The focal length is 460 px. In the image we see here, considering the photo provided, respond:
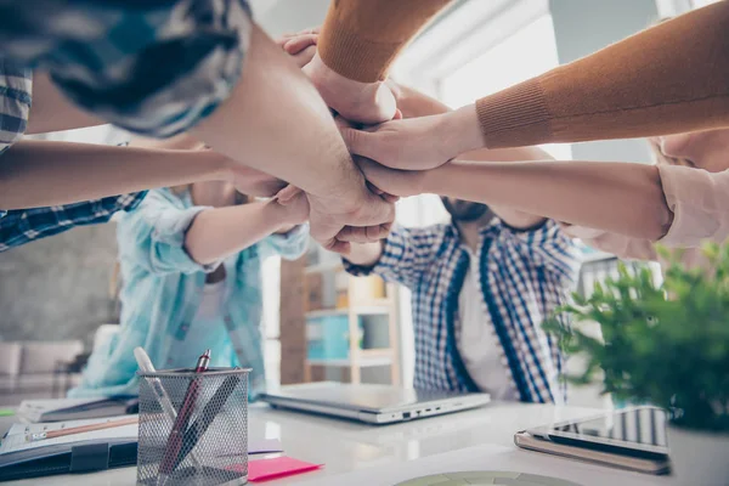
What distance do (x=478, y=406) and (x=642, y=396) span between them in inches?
21.9

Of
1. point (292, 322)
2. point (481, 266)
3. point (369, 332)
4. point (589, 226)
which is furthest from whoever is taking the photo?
point (292, 322)

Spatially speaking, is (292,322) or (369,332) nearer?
(369,332)

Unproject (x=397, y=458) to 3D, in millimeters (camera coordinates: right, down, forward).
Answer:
(37, 240, 512)

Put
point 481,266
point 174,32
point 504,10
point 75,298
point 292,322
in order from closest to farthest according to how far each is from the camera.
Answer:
point 174,32
point 481,266
point 504,10
point 292,322
point 75,298

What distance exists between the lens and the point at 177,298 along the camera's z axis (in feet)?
3.85

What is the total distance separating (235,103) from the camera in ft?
1.12

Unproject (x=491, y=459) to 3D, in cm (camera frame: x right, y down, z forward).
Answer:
(13, 22, 48)

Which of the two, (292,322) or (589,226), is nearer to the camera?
(589,226)

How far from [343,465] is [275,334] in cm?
429

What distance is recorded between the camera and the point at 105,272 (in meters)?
5.77

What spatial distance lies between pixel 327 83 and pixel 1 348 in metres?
5.96

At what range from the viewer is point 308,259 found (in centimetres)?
385

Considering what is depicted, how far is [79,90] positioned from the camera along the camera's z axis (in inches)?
10.1

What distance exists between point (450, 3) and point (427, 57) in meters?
2.45

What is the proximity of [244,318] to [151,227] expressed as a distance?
12.9 inches

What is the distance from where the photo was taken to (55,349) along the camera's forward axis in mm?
5211

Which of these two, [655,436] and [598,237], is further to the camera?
[598,237]

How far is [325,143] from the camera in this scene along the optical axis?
0.48 meters

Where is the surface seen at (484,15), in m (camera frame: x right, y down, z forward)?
(0.60, -1.15, 2.31)

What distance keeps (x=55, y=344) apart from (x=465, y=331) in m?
5.66

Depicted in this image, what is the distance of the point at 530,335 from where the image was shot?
41.4 inches

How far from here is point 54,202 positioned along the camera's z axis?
60 centimetres
